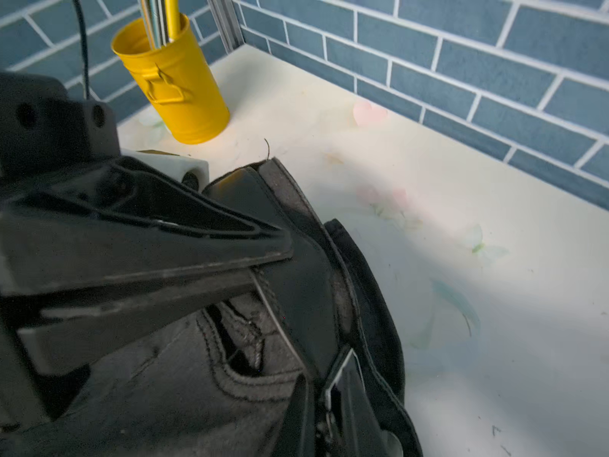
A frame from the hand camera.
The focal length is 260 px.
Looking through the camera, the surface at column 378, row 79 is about 38 cm away.
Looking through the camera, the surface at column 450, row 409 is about 19 cm away.
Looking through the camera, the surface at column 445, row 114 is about 34 cm away.
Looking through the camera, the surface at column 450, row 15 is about 27 cm away.
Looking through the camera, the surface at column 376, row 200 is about 28 cm away.
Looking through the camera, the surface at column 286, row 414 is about 7 cm away.
